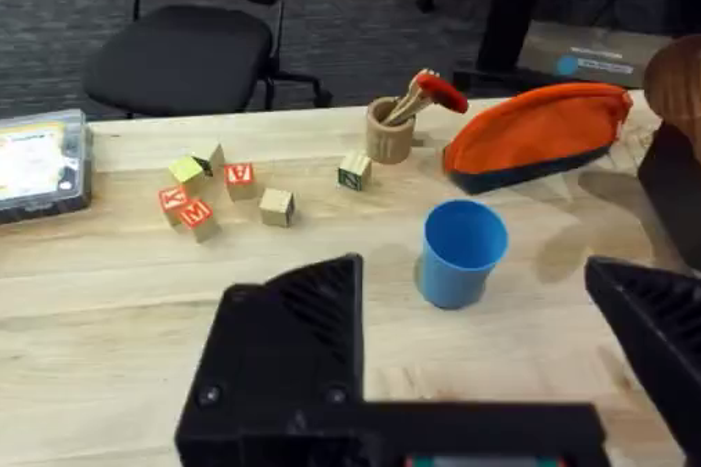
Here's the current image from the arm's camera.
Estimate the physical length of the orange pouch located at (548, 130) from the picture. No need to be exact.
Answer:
Approximately 23 cm.
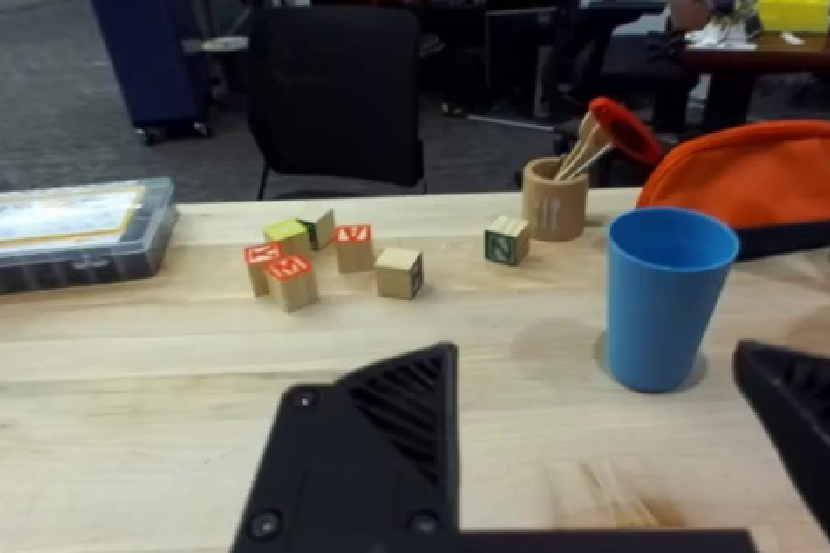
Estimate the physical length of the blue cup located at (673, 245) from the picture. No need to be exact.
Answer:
Approximately 12 cm.
